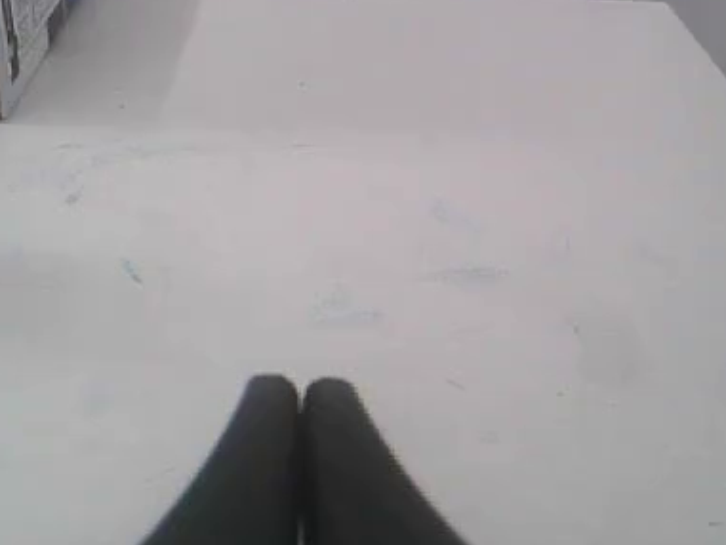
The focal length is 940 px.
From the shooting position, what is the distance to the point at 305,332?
38.1cm

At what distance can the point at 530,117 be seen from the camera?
54.7 cm

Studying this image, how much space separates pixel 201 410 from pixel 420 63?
32.3cm

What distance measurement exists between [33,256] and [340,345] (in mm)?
137

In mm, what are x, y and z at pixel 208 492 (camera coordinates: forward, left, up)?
(89, 15, -21)

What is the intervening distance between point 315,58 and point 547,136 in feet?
0.503

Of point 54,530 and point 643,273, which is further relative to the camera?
point 643,273

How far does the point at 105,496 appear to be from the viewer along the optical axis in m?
0.290

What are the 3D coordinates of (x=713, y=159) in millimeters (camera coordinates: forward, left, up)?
(525, -190, 62)

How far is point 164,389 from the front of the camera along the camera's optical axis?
1.120ft

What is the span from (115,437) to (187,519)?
0.796 feet

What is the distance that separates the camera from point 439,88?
56.4cm

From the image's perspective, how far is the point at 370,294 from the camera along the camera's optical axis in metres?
0.404

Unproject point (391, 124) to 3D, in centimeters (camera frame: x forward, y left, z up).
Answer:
(52.3, -1.6, 8.3)

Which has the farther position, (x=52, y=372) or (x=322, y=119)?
(x=322, y=119)

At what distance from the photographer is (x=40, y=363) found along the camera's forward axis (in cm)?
34.0

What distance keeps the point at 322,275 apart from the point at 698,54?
36.1 centimetres

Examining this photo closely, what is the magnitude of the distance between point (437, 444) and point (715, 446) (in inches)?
3.97

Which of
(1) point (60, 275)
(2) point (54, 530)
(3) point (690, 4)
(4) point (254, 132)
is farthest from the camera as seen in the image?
(3) point (690, 4)

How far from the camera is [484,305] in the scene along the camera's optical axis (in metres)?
0.407

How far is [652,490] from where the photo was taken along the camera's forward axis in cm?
33.3

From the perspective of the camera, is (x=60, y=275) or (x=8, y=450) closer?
(x=8, y=450)

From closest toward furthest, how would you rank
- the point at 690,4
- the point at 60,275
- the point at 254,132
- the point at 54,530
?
the point at 54,530, the point at 60,275, the point at 254,132, the point at 690,4
